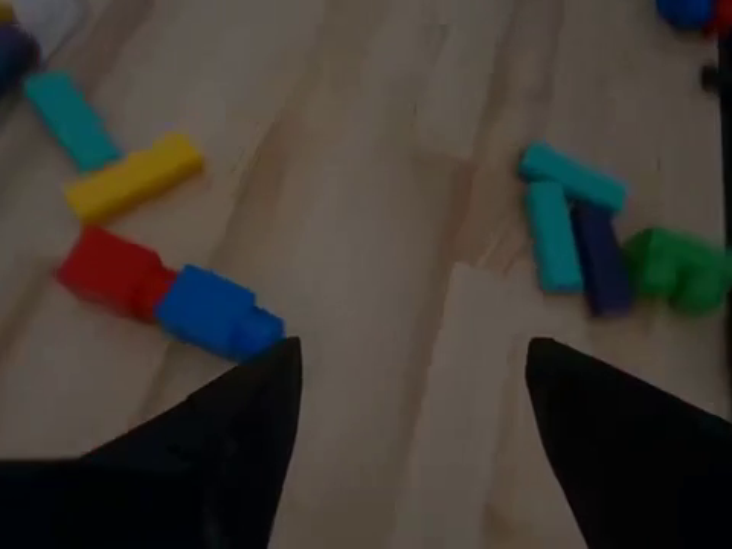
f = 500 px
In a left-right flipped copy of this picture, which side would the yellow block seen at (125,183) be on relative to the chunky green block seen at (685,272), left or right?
Right
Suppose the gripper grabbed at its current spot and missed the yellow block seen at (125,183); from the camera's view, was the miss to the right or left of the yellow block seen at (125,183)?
Right
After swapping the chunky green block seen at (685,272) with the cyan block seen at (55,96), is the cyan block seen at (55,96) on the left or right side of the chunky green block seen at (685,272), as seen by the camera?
Right
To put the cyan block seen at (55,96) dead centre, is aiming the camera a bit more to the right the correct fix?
No
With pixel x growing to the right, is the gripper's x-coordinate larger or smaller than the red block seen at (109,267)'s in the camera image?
Larger
